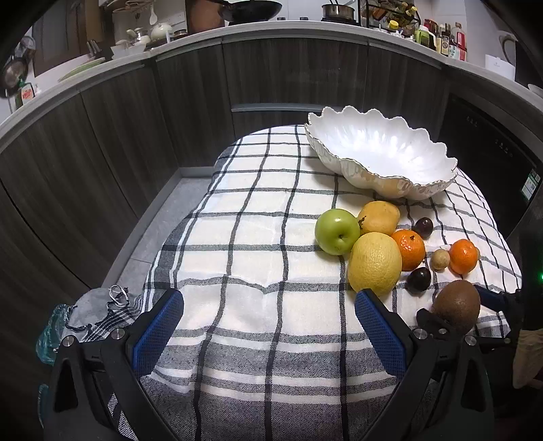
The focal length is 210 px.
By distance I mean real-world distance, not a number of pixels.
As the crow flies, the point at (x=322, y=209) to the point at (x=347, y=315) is 0.146 metres.
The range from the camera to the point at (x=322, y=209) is 0.271 metres.
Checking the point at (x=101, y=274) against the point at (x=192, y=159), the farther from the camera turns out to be the point at (x=192, y=159).
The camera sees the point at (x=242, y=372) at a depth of 0.143 metres.
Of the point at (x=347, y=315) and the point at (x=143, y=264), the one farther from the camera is the point at (x=143, y=264).
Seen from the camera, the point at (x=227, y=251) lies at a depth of 0.232 metres.
